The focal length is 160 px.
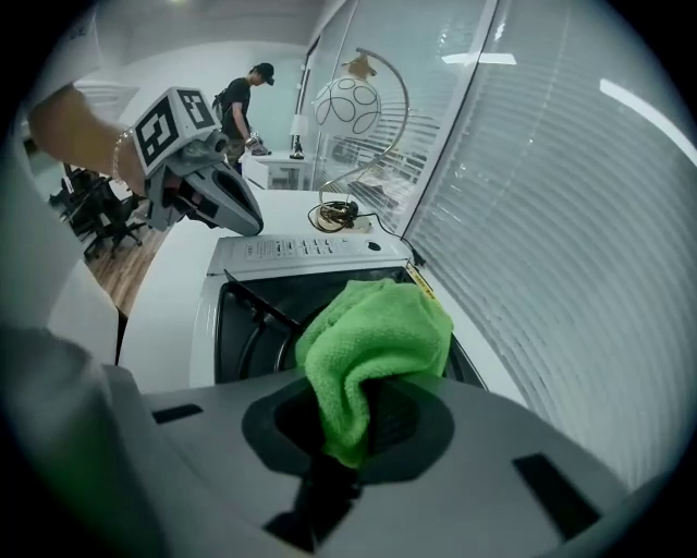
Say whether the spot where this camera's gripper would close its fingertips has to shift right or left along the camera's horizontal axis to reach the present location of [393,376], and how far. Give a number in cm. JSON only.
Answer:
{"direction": "right", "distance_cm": 2.7}

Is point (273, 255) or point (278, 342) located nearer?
point (278, 342)

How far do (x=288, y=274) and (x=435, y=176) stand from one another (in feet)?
1.34

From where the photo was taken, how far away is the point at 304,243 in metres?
0.20

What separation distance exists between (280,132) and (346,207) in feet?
9.80

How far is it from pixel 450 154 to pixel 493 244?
0.771 feet

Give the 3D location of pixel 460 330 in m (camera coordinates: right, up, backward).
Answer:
(0.208, -0.099, -0.276)

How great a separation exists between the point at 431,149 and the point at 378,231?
10.18 inches

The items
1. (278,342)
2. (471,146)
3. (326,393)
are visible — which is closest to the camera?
(326,393)

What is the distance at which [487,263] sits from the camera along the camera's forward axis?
28.4 cm

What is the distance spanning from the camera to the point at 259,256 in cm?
16.6

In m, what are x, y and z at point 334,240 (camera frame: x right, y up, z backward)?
(-0.023, 0.053, -0.221)

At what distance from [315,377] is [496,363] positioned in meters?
0.36

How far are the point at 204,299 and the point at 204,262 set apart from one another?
190 mm

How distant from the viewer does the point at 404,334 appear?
0.07 m

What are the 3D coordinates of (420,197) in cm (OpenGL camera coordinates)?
(17.8, 21.0, -38.2)

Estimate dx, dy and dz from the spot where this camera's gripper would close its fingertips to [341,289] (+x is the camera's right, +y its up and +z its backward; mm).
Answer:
(-4, 43, -58)

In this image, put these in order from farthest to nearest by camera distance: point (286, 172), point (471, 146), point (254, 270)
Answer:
point (286, 172) → point (471, 146) → point (254, 270)

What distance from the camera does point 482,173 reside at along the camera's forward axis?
0.25 meters

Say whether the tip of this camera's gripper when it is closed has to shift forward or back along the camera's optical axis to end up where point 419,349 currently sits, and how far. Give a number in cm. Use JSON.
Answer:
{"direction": "back", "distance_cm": 3.1}

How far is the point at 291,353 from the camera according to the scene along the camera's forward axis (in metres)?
0.11

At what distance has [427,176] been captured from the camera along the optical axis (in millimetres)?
345

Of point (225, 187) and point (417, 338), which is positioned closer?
point (417, 338)

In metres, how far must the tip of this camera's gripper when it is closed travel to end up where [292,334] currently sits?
0.04

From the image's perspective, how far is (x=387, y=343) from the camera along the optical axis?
74 mm

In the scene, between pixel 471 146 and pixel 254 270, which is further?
pixel 471 146

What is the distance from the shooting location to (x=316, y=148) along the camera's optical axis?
1077 mm
